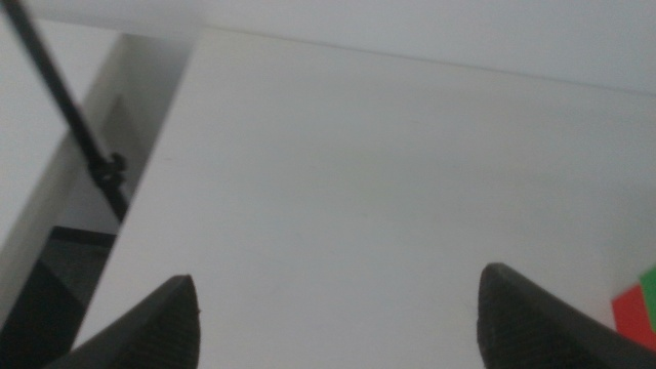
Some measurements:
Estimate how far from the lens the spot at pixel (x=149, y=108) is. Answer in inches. 29.7 in.
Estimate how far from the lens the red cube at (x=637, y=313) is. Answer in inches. 16.3 in.
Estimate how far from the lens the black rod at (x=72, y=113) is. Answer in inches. 17.7 in.
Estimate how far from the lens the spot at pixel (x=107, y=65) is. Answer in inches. 22.8 in.
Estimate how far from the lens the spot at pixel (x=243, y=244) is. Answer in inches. 17.9 in.
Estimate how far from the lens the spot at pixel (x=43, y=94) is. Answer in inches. 21.1 in.
